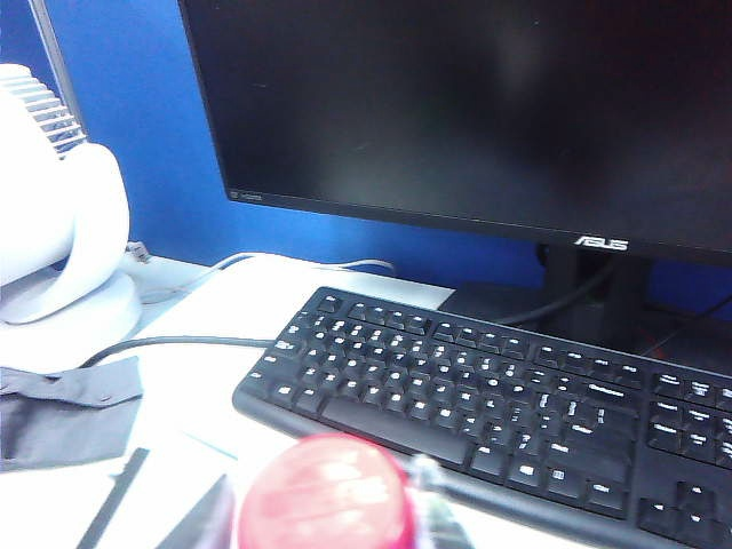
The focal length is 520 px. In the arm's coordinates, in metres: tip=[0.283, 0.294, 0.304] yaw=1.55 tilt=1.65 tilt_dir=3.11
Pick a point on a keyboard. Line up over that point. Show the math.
Keyboard: pixel (492, 390)
Going straight down, the gripper lands at: (324, 475)
Error right in the picture ≈ 0.077 m
Error up in the picture ≈ 0.235 m
Picture right, in the arm's axes = (cos(yaw), sin(yaw)) = (cos(1.55), sin(1.55)) = (0.021, 1.000)
Picture up, in the arm's axes = (-sin(yaw), cos(yaw)) = (-1.000, 0.021)
Move = error right · picture right + error up · picture up = 0.077 · (0.021, 1.000) + 0.235 · (-1.000, 0.021) = (-0.233, 0.082) m
New position = tip + move = (0.283, 0.294) + (-0.233, 0.082) = (0.050, 0.376) m
Distance to move = √((-0.233)² + 0.082²) = 0.247 m
Lined up before the move (within 0.02 m)? 0.247 ≥ 0.02, so no
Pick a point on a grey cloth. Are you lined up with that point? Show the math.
Grey cloth: pixel (63, 405)
Going straight down, the gripper lands at: (324, 475)
Error right in the picture ≈ -0.258 m
Error up in the picture ≈ 0.248 m
Picture right, in the arm's axes = (cos(yaw), sin(yaw)) = (cos(1.55), sin(1.55)) = (0.021, 1.000)
Picture up, in the arm's axes = (-sin(yaw), cos(yaw)) = (-1.000, 0.021)
Move = error right · picture right + error up · picture up = -0.258 · (0.021, 1.000) + 0.248 · (-1.000, 0.021) = (-0.253, -0.253) m
New position = tip + move = (0.283, 0.294) + (-0.253, -0.253) = (0.030, 0.041) m
Distance to move = √((-0.253)² + (-0.253)²) = 0.358 m
Lined up (within 0.02 m)? 0.358 ≥ 0.02, so no
